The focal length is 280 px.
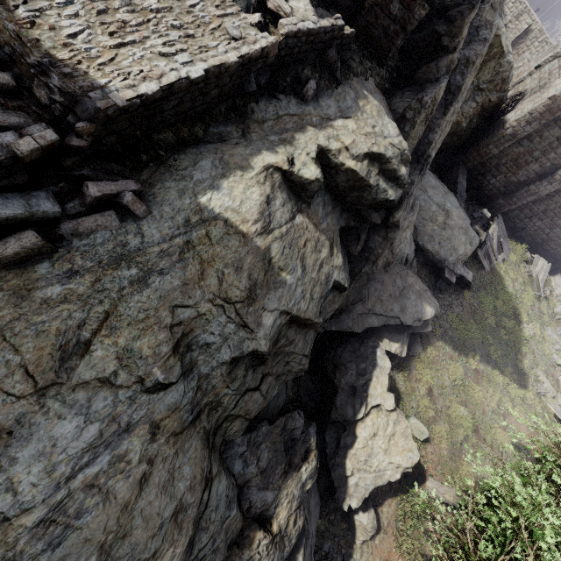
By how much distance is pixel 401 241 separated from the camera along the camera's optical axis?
1188 centimetres

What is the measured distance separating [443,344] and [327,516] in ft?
33.0

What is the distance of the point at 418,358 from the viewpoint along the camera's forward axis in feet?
45.0

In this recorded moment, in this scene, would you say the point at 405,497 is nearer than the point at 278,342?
No

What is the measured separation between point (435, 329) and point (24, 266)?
16.5 metres

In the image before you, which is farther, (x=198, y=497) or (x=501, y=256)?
(x=501, y=256)

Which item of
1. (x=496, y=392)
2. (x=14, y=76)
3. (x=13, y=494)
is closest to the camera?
(x=13, y=494)

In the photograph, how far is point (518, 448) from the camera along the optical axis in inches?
586

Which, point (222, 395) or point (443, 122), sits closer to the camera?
point (222, 395)

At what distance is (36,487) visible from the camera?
2.71 meters

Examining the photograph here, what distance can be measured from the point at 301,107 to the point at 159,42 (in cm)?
292

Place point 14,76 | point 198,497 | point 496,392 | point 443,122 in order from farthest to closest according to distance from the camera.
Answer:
1. point 496,392
2. point 443,122
3. point 198,497
4. point 14,76

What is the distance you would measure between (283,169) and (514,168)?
23.1 m

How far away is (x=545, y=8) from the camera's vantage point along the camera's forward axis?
2525 inches

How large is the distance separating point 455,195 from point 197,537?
22215mm

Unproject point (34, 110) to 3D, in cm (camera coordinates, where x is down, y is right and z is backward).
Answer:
(-199, -288, -329)

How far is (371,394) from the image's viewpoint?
9547 millimetres

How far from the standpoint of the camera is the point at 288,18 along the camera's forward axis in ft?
16.2

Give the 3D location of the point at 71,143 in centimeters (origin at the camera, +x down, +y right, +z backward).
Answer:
(-156, -238, -319)

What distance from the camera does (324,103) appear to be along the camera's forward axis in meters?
6.27

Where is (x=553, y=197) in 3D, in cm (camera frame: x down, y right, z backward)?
(-609, 2008, -2062)

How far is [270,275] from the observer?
4754mm

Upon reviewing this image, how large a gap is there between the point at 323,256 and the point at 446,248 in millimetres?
13311
